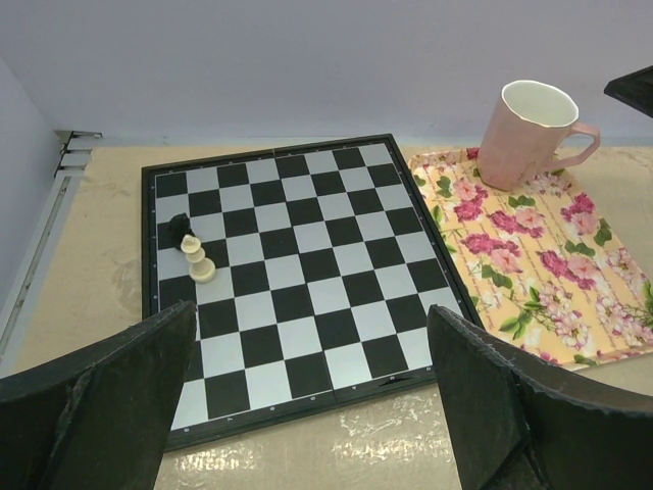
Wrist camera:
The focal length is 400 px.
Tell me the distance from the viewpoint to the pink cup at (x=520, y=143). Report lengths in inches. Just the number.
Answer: 17
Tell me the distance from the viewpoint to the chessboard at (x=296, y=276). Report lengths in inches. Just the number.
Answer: 16
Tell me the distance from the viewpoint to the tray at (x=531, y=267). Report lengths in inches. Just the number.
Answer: 18
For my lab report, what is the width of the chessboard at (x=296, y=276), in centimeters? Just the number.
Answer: 31
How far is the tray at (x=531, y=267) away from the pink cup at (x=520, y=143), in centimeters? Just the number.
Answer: 14
